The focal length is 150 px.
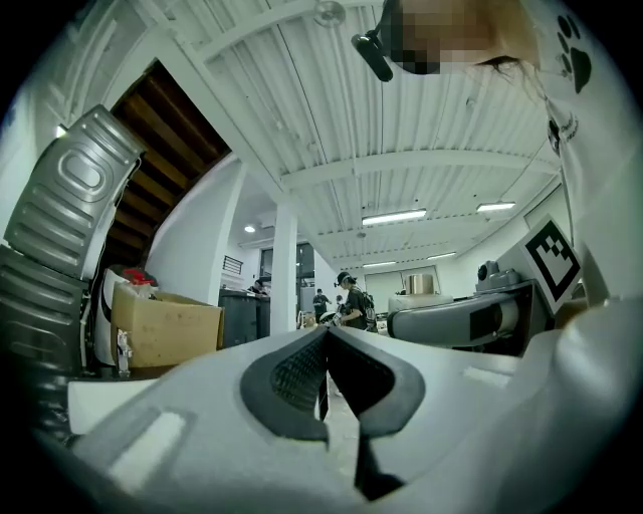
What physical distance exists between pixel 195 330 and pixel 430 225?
4.324 m

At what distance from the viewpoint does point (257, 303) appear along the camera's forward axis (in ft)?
5.591

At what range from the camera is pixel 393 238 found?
3.875m

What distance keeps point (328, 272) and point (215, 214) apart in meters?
4.405

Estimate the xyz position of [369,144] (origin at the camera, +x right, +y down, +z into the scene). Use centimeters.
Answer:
(54.3, -133.6, 155.6)

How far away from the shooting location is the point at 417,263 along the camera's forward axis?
15.568 feet

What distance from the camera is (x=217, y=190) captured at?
1361 millimetres

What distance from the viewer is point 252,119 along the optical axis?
3.790ft

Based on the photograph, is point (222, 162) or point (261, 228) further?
point (261, 228)

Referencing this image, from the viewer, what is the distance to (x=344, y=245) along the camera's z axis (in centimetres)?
420.3

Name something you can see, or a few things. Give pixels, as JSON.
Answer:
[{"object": "cardboard box", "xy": [166, 325]}]

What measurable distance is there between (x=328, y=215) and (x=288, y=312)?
6.562 ft

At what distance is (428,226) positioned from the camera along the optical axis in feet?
10.725

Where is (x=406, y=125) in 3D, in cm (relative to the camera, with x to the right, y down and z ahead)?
(92.4, -145.0, 127.7)

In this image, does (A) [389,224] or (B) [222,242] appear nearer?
(B) [222,242]

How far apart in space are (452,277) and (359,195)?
4.907m

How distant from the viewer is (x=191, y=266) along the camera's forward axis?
1075 millimetres

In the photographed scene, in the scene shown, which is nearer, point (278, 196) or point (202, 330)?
point (202, 330)
